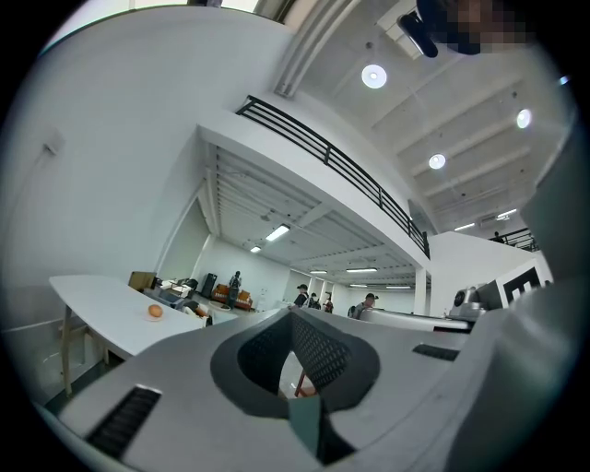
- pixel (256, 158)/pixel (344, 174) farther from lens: pixel (344, 174)
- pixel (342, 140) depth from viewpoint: 3.0 m
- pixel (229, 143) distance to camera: 1.3 m
